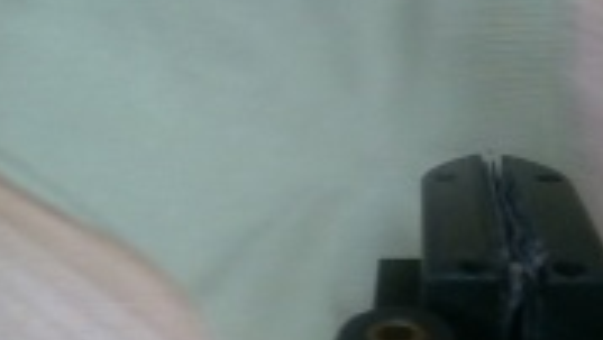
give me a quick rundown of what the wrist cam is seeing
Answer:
Most of the view is a blurry, pale green surface that looks like soft fabric. A pinkish area with a tan edge is in the bottom left corner, and there's more pink along the right edge. The black gripper jaws are at the lower right, close together.
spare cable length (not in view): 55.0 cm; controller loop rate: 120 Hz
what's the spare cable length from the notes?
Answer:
55.0 cm
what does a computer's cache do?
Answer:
It keeps frequently used data somewhere quick to reach so the computer can get it faster.
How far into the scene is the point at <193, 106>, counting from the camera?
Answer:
0.165 m.
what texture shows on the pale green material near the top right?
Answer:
It has faint, fine horizontal lines, like ribbing.
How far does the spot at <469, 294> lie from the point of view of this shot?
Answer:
0.077 m.
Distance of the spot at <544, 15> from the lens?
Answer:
0.155 m.
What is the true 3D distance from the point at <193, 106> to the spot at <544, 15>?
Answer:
0.079 m.
